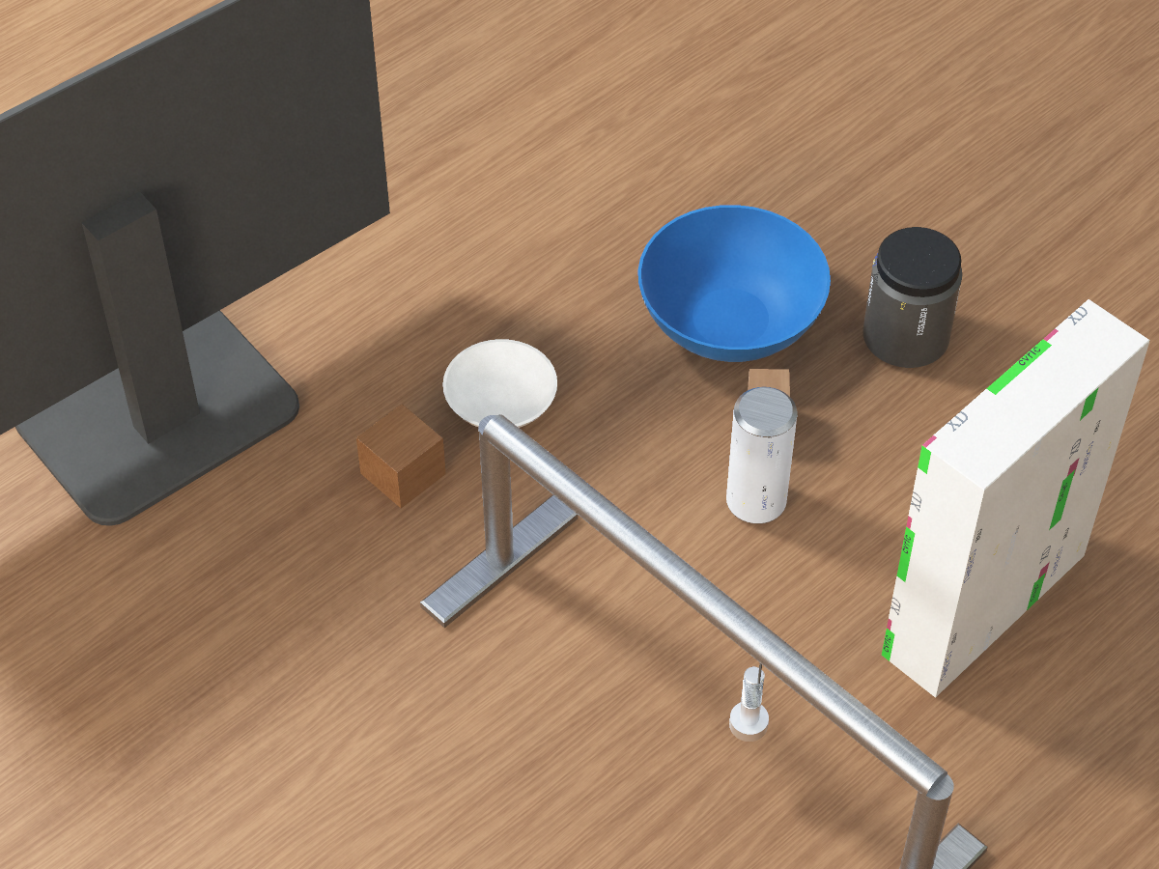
Could you figure out which of the jar @ (913, 297) and the box @ (1010, 495) is farther away?
=> the jar
How far is the monitor @ (175, 238) from me, looking through this camera?
=> ~1.95 m
camera to the cube @ (401, 456) distance pls
=> ~2.01 m
